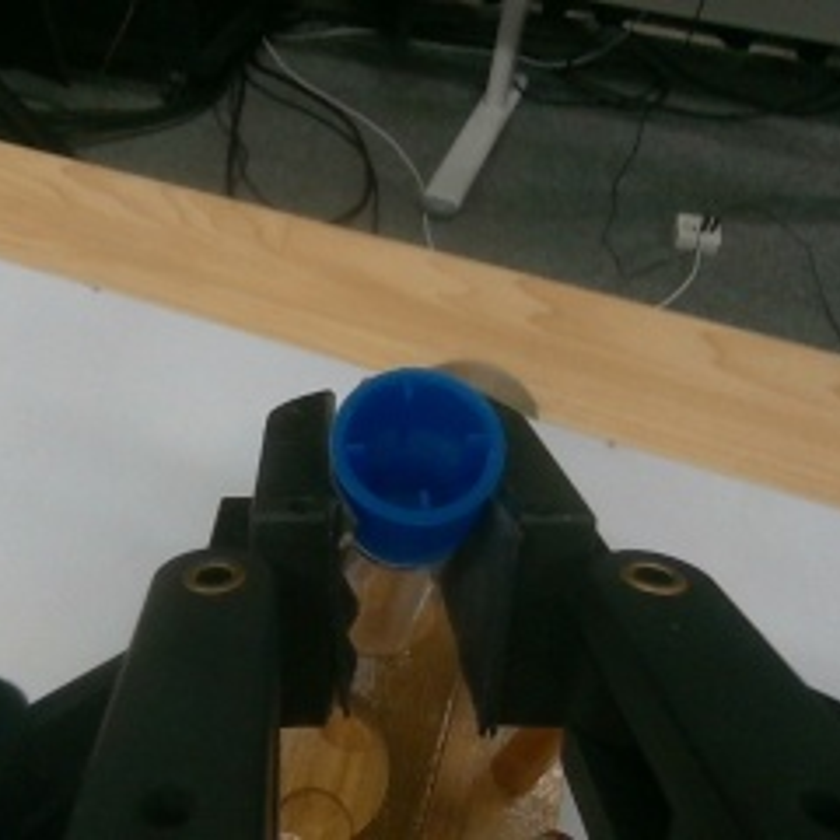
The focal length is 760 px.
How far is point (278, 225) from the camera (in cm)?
36.1
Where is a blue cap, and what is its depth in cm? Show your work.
Location: (421, 435)
Edge pixels: (418, 369), (418, 565)
Size in pixels = 565 - 369 = 196 px
True size ~ 2.2 cm
Distance from the camera = focal length * true size / size in pixels = 760 * 2.2 / 196 = 8.5 cm
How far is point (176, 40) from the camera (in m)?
1.418
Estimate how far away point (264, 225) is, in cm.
36.1
